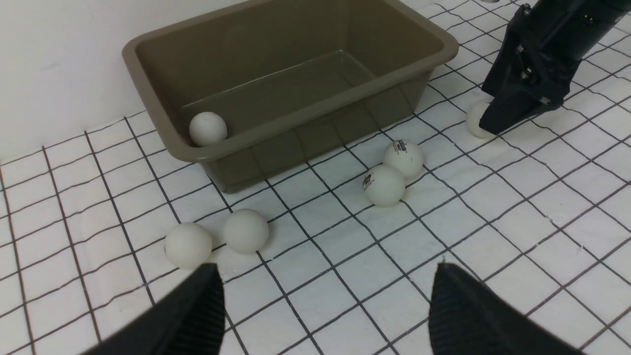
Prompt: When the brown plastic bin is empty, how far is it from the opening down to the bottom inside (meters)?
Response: 0.086

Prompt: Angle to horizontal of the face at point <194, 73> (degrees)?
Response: 81

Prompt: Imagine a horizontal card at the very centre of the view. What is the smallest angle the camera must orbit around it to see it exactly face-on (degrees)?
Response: 42

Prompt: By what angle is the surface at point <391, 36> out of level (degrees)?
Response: 80

